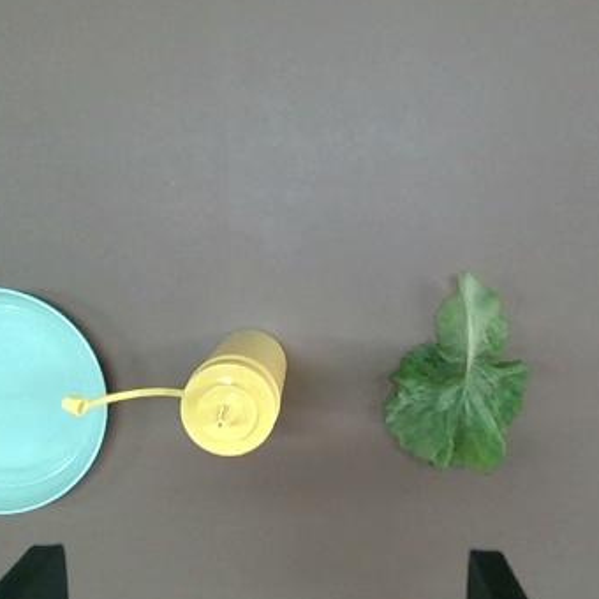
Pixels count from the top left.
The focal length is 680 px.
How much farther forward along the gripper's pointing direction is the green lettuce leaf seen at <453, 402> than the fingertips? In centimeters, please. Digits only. 41.9
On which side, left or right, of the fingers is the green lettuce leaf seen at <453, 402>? right
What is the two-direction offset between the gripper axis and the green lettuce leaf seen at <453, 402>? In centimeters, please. 13.0 right and 6.2 down
